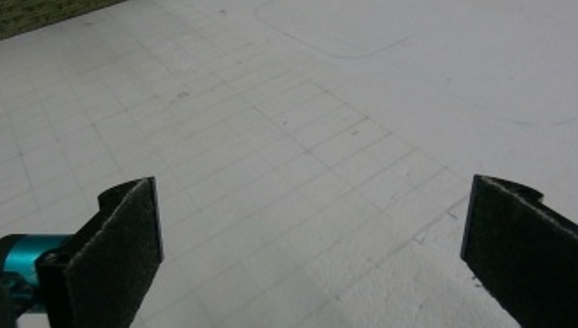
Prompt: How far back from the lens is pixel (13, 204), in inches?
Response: I'd say 8.2 in.

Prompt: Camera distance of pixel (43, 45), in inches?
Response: I'd say 14.0 in.

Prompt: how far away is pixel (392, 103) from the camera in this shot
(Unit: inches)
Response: It's roughly 10.0 in from the lens.

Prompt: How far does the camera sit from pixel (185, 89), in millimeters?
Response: About 282 mm.

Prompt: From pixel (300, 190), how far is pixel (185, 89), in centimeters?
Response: Just about 13.3 cm.

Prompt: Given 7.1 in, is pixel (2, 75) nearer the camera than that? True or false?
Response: false

